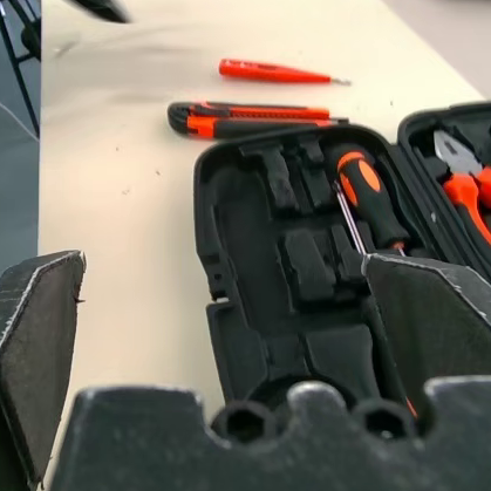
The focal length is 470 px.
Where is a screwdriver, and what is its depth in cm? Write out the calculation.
Pixel: (368, 196)
Opposite edges: (356, 208), (388, 192)
Size in the image = sqrt((388 - 356)**2 + (208 - 192)**2) = 36 px
True size ~ 2.3 cm
Depth = focal length * true size / size in the image = 470 * 2.3 / 36 = 30.0 cm
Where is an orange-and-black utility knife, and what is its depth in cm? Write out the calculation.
Pixel: (204, 120)
Opposite edges: (169, 120), (347, 120)
Size in the image = 347 - 169 = 178 px
True size ~ 14.5 cm
Depth = focal length * true size / size in the image = 470 * 14.5 / 178 = 38.3 cm
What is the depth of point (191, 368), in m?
0.265
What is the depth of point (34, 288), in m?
0.072
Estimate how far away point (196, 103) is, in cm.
39.9
